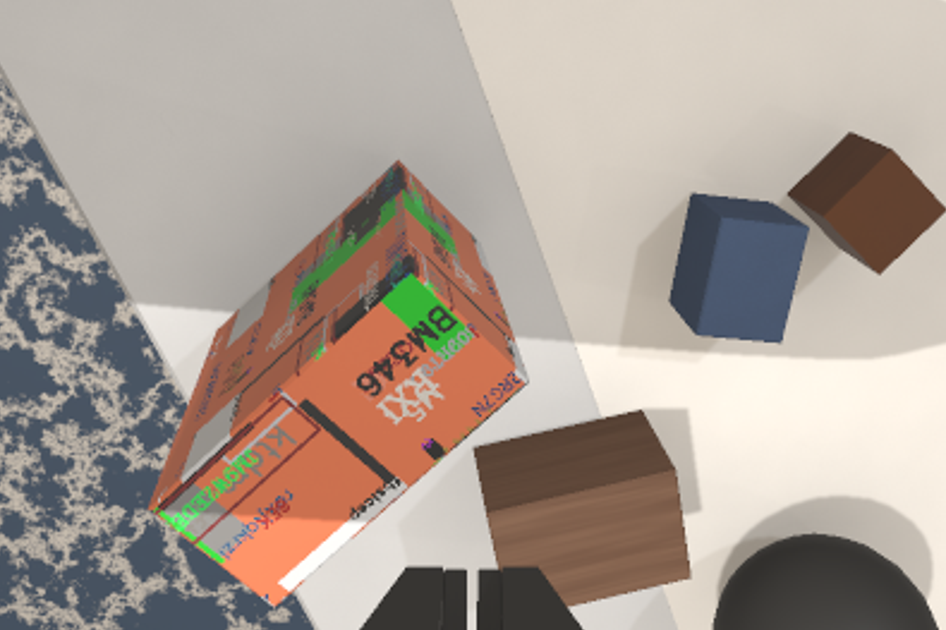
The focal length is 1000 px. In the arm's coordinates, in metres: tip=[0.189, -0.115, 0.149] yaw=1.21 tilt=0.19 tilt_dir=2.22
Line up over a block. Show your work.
Block: at (738, 267)
Going straight down, the gripper lands at: (426, 311)
Gap right in the image ≈ 0.087 m
Gap up in the image ≈ -0.016 m (measured parallel to the ground, though from here the point appears above the landing spot)
Image right, in the arm's axes = (cos(yaw), sin(yaw)) = (cos(1.21), sin(1.21)) = (0.353, 0.936)
Image up, in the arm's axes = (-sin(yaw), cos(yaw)) = (-0.936, 0.353)
Move = gap right * image right + gap up * image up = 0.087 * (0.353, 0.936) + (-0.016) * (-0.936, 0.353) = (0.046, 0.076) m
Goal = tip + move = (0.189, -0.115) + (0.046, 0.076) = (0.235, -0.039) m
Distance to move = sqrt(0.046^2 + 0.076^2) = 0.089 m
Lined up already (within 0.02 m)? 0.089 >= 0.02, so no
